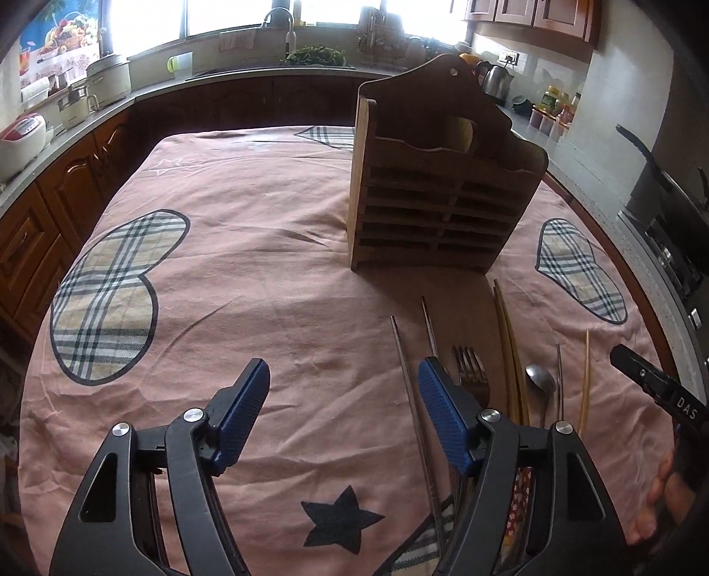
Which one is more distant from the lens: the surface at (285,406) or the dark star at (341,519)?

the surface at (285,406)

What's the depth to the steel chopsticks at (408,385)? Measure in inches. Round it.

7 in

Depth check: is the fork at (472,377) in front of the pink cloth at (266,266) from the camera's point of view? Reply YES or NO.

YES

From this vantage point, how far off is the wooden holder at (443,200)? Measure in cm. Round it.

18 cm

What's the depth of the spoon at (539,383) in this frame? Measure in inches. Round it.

7 in

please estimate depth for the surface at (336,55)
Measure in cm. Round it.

98 cm

